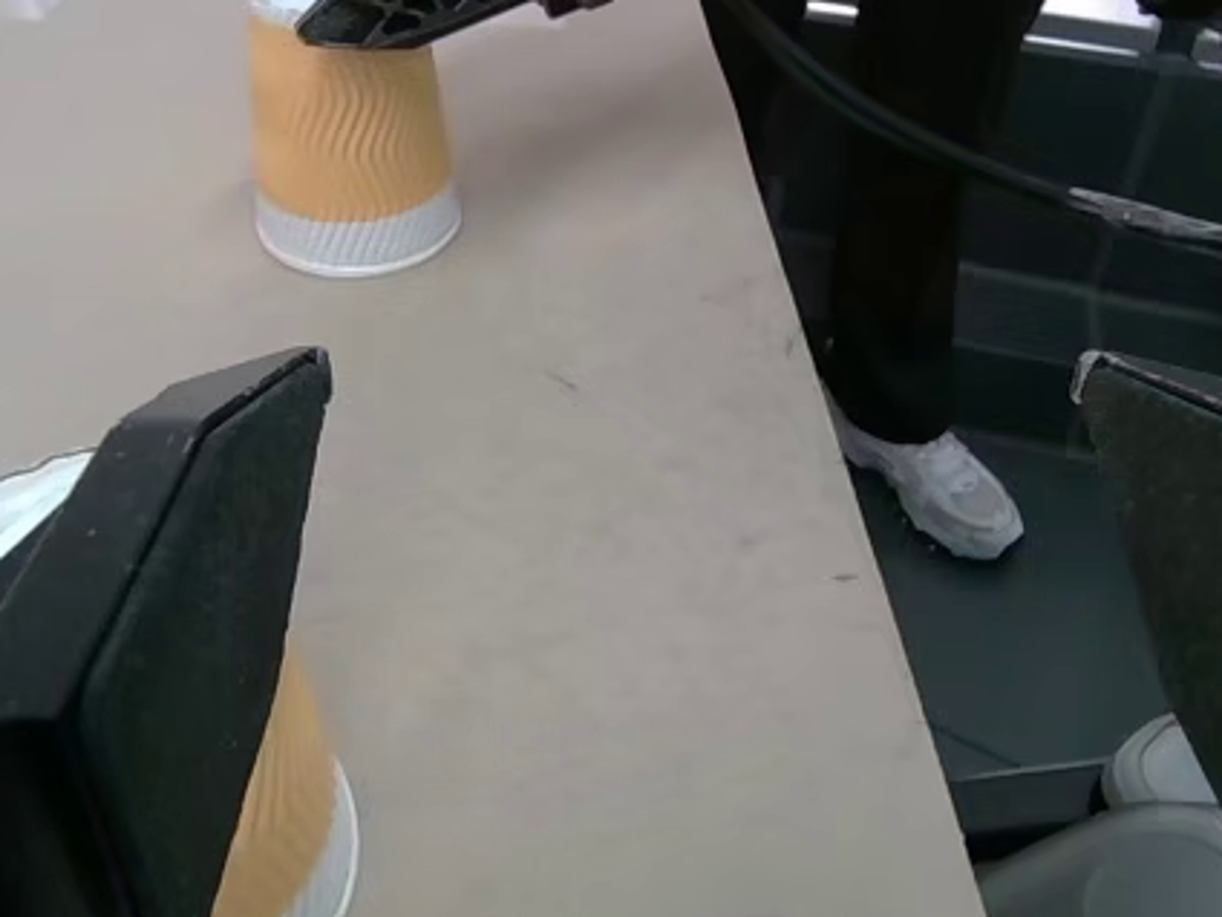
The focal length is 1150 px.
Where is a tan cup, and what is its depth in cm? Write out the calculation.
Position in the image: (353, 154)
Opposite edges: (256, 118), (443, 111)
Apparent size = sqrt((443 - 256)**2 + (118 - 111)**2) = 187 px
Actual size ~ 5.9 cm
Depth = focal length * actual size / apparent size = 1150 * 5.9 / 187 = 36.3 cm
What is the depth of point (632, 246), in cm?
38.4
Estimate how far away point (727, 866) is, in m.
0.217
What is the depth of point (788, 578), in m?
0.273
